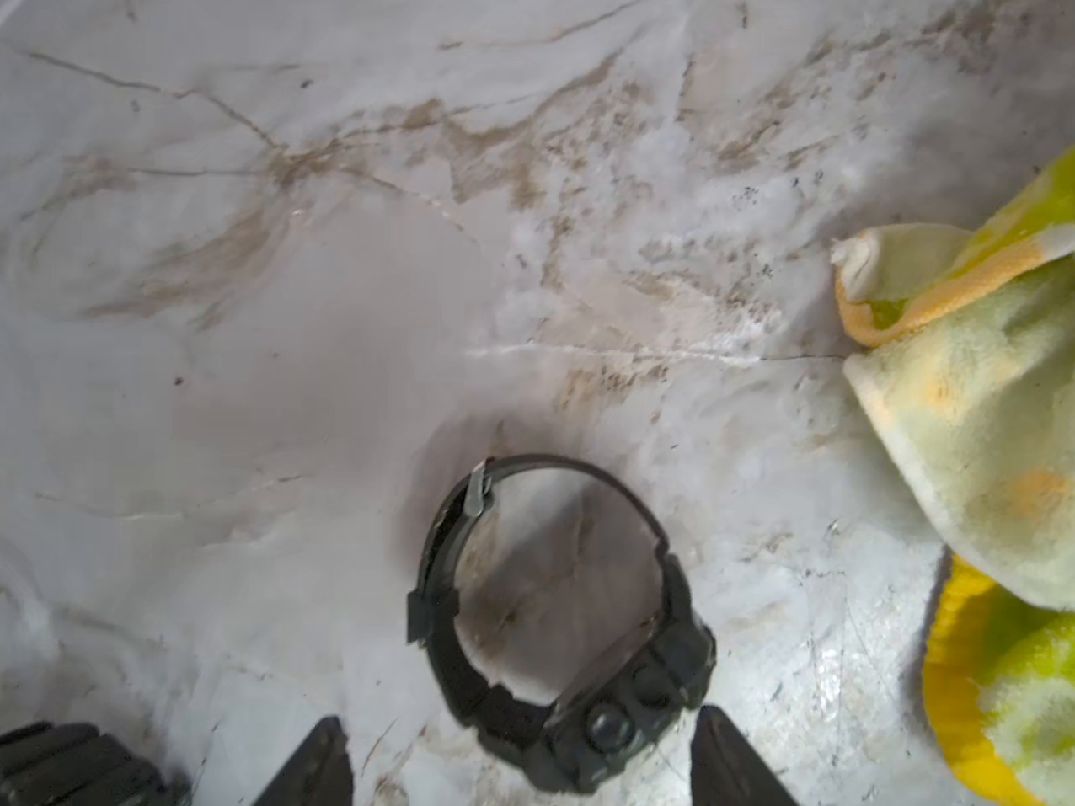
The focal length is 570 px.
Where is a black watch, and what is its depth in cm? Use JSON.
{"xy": [571, 744], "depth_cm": 12.7}
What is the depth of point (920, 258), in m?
0.15
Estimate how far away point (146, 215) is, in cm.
18.5
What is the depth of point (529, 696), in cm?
17.8
